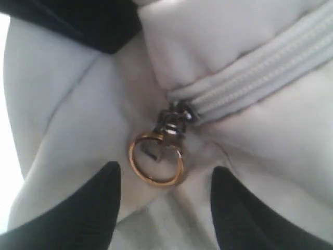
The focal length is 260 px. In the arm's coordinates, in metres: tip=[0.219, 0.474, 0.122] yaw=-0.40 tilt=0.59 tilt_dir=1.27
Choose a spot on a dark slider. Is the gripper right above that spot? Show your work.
Dark slider: pixel (174, 122)
Going straight down, the gripper lands at: (164, 182)
Offset right in the picture ~ 0.005 m
Offset up in the picture ~ 0.024 m
Picture right, in the arm's axes = (cos(yaw), sin(yaw)) = (cos(-0.40), sin(-0.40)) = (0.921, -0.389)
Picture up, in the arm's axes = (-sin(yaw), cos(yaw)) = (0.389, 0.921)
Move = offset right * picture right + offset up * picture up = 0.005 * (0.921, -0.389) + 0.024 * (0.389, 0.921) = (0.014, 0.020) m
Target = tip + move = (0.219, 0.474) + (0.014, 0.020) = (0.233, 0.494) m
Length of the move = sqrt(0.014**2 + 0.020**2) = 0.024 m
Lined up (within 0.02 m)? 0.024 >= 0.02, so no
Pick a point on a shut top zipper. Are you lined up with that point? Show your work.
Shut top zipper: pixel (260, 78)
Going straight down, the gripper lands at: (164, 182)
Offset right in the picture ~ 0.035 m
Offset up in the picture ~ 0.038 m
Picture right, in the arm's axes = (cos(yaw), sin(yaw)) = (cos(-0.40), sin(-0.40)) = (0.921, -0.389)
Picture up, in the arm's axes = (-sin(yaw), cos(yaw)) = (0.389, 0.921)
Move = offset right * picture right + offset up * picture up = 0.035 * (0.921, -0.389) + 0.038 * (0.389, 0.921) = (0.047, 0.021) m
Target = tip + move = (0.219, 0.474) + (0.047, 0.021) = (0.266, 0.495) m
Length of the move = sqrt(0.047**2 + 0.021**2) = 0.051 m
Lined up (within 0.02 m)? 0.051 >= 0.02, so no
